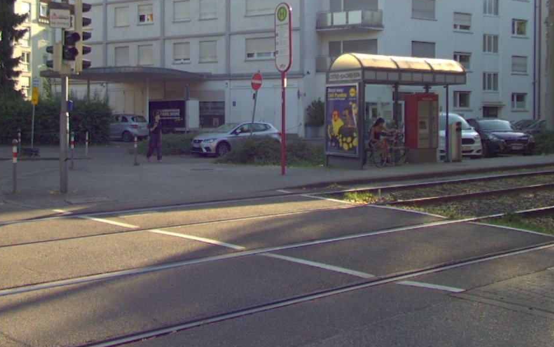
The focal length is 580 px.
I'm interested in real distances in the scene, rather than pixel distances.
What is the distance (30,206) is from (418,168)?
33.4 feet

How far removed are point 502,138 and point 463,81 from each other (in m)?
5.96

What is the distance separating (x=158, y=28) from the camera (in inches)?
1602

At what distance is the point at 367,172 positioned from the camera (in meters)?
15.1

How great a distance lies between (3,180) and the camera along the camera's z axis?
13.5 metres

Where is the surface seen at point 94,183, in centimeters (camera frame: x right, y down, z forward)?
(-407, 24, 1268)

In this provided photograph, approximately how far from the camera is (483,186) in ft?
47.5

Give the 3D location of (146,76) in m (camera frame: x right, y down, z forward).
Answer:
(-7.90, -5.67, 34.42)

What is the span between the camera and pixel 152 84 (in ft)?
135

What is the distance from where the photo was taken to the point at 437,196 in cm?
1282

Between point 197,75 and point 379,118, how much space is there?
80.6 feet

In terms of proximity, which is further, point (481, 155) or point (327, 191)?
point (481, 155)

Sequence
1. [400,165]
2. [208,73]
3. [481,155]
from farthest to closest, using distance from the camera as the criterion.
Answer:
1. [208,73]
2. [481,155]
3. [400,165]

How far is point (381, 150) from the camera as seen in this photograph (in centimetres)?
1641

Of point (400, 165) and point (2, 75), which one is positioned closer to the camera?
point (400, 165)

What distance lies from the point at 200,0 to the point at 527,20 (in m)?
25.7

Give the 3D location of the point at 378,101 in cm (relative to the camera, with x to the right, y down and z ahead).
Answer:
(290, -203, 1731)

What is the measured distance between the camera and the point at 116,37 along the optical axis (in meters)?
42.0

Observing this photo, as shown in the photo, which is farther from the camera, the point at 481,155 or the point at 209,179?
the point at 481,155

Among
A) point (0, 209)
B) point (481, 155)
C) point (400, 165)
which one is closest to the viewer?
point (0, 209)

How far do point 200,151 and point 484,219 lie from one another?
1567 centimetres

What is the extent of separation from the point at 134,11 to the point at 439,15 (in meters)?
21.7

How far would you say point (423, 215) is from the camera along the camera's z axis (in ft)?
30.1
